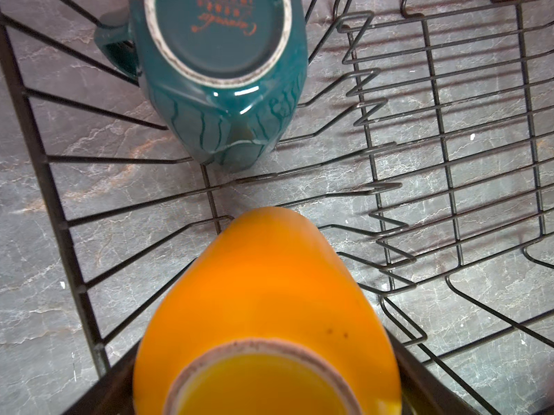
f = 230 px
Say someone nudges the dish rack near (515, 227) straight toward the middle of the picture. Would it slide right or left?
Left.
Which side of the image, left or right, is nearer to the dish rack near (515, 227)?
Right.
